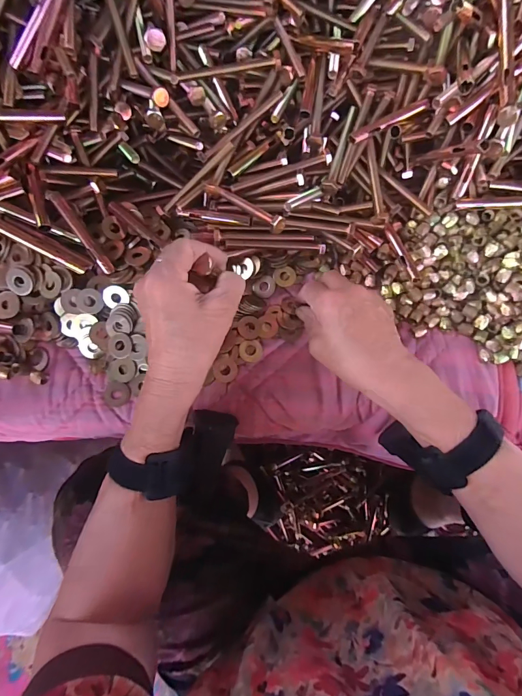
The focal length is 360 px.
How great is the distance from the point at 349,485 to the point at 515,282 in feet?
1.68

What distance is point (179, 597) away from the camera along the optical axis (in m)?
0.35

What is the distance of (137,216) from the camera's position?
1.236 feet

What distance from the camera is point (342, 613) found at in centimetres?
34.1

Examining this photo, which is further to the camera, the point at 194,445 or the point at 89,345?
the point at 89,345

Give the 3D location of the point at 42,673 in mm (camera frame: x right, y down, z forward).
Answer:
(-144, 215, 249)

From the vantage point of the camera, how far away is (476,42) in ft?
1.08

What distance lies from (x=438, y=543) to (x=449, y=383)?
237 mm

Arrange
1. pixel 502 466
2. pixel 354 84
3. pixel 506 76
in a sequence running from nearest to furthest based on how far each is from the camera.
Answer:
pixel 502 466 < pixel 506 76 < pixel 354 84

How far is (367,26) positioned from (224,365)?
0.36 m

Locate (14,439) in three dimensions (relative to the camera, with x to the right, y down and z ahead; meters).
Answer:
(-0.266, 0.098, 0.401)

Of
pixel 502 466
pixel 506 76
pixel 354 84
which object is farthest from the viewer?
pixel 354 84

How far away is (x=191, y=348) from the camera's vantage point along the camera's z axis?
27.2 centimetres

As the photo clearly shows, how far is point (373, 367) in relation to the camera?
28.7 centimetres

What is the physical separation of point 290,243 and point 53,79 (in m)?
0.27

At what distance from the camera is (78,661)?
26.5 centimetres

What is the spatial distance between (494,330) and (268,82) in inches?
13.61

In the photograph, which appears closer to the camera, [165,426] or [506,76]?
[165,426]

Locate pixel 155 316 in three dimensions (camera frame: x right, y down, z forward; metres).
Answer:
(-0.078, -0.024, 0.272)

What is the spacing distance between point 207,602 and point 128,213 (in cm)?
39.2

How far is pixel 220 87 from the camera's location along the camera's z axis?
0.37 meters

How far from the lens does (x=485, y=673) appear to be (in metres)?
0.25

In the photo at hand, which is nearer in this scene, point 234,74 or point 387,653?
point 387,653
